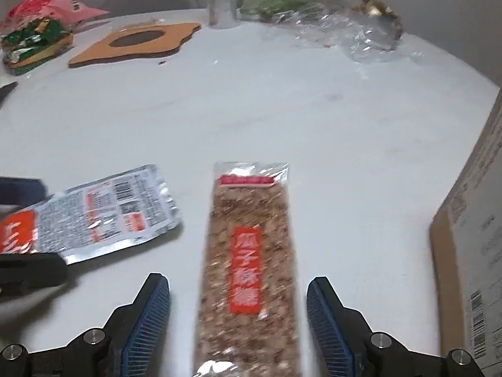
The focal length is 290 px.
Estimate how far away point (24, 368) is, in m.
0.06
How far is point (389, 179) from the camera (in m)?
0.18
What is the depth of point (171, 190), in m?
0.18
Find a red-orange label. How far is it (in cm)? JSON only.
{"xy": [246, 238], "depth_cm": 13.9}
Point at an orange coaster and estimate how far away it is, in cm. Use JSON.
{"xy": [153, 40], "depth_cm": 39.1}
